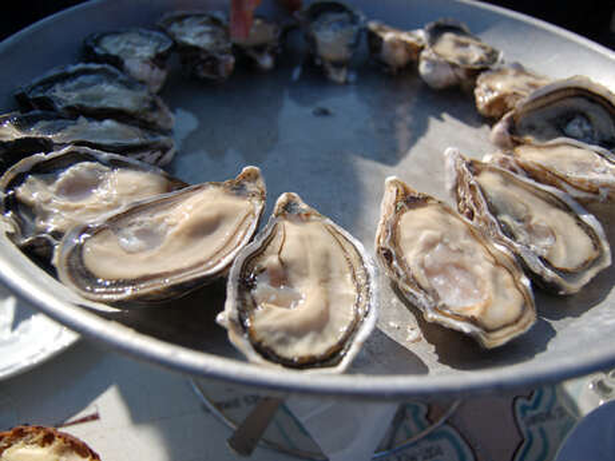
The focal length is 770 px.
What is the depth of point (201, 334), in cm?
30.9
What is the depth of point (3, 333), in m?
0.373
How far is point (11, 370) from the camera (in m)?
0.354
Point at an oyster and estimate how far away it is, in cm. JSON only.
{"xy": [163, 242], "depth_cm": 32.8}
